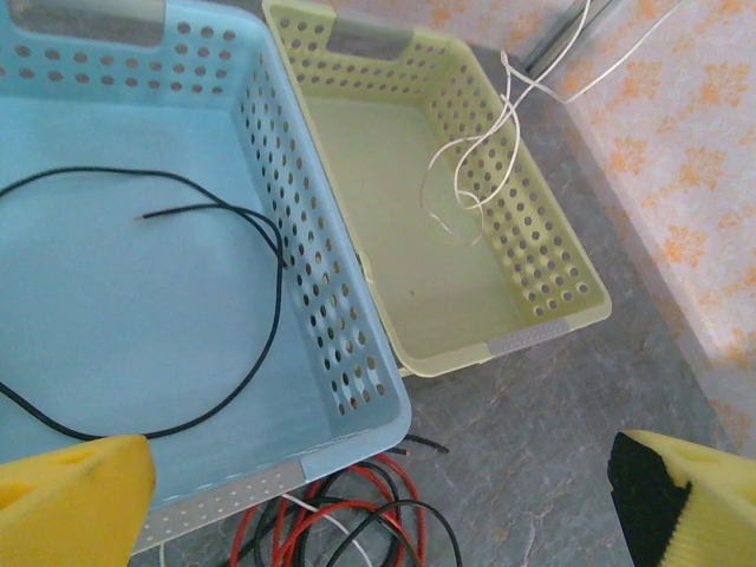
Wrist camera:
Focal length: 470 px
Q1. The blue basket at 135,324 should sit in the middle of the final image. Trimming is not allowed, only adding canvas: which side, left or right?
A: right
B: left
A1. B

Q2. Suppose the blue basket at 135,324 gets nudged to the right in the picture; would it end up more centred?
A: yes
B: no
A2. A

